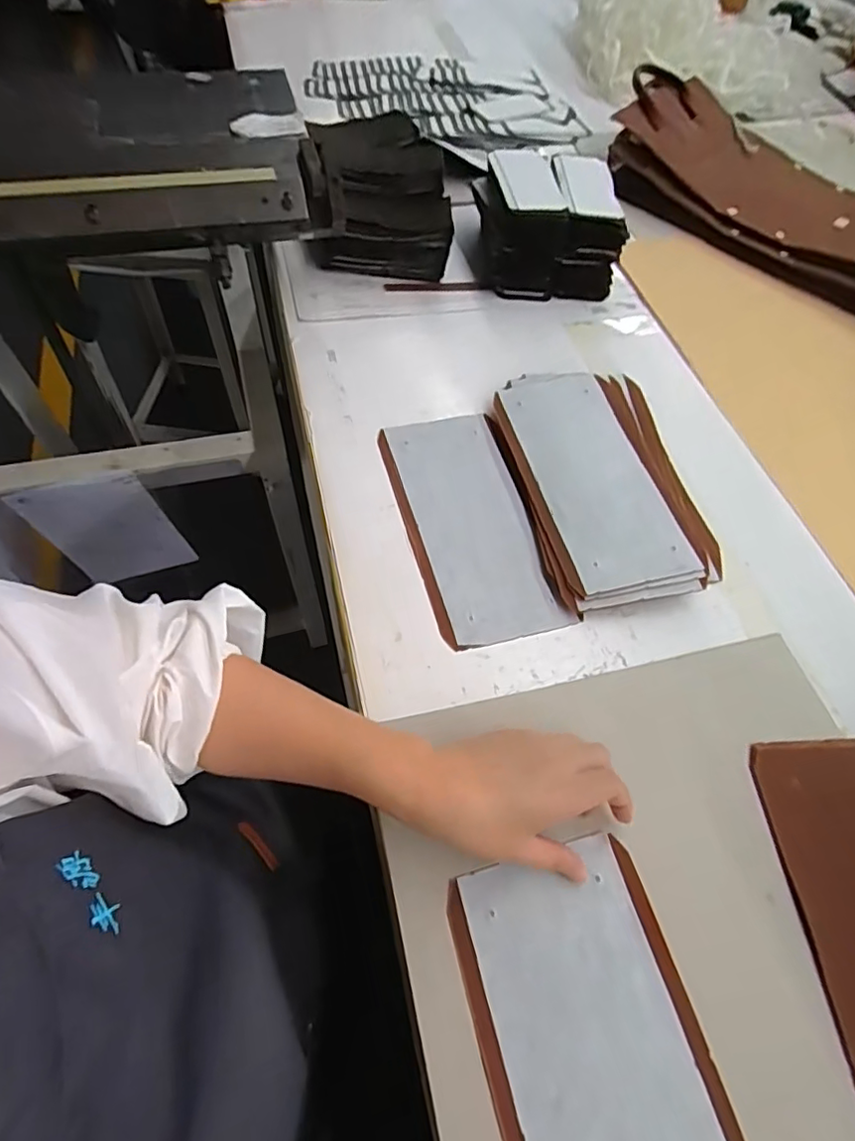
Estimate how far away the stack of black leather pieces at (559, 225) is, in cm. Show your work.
Edge pixels: (480, 228), (627, 228)
Real span ≈ 18.4 cm
Span in pixels = 627 - 480 = 147 px
Focal length ≈ 560 px
Distance from the camera = focal length * real span / span in pixels = 560 * 18.4 / 147 = 70.1 cm
